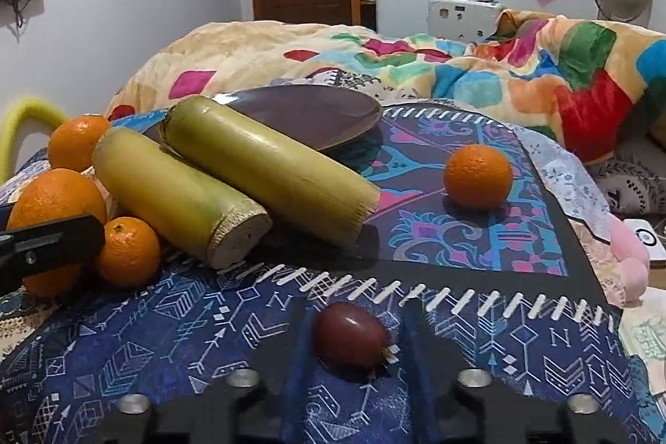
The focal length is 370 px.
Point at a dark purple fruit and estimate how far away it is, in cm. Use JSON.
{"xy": [350, 335], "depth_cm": 10.7}
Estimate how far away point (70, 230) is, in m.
0.112
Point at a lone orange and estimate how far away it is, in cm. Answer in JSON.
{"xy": [478, 176], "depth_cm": 17.1}
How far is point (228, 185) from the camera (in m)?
0.156
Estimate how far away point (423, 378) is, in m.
0.079
